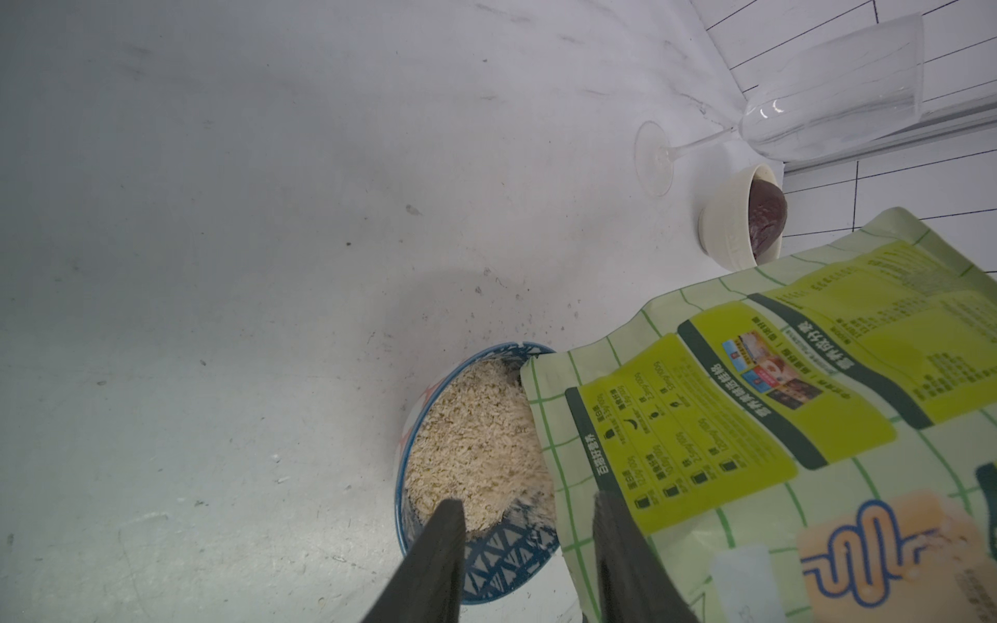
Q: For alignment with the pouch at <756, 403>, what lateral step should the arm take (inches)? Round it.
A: Probably 4 inches right.
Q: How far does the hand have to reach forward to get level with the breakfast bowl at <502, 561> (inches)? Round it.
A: The breakfast bowl at <502, 561>: 2 inches.
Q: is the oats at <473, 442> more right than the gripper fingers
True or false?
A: false
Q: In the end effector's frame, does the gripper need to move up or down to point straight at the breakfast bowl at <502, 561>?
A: Go down.
